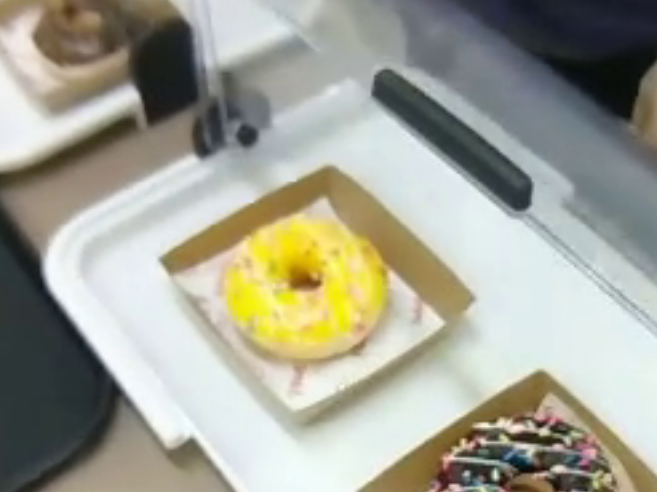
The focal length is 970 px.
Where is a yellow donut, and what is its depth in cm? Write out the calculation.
Position in the image: (303, 284)
Edge pixels: (225, 288), (385, 288)
Size in the image = 385 - 225 = 160 px
True size: about 9.1 cm
Depth = focal length * true size / size in the image = 970 * 9.1 / 160 = 55.2 cm
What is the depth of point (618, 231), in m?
0.383
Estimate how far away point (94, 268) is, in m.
0.575
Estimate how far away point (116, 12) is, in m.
0.690
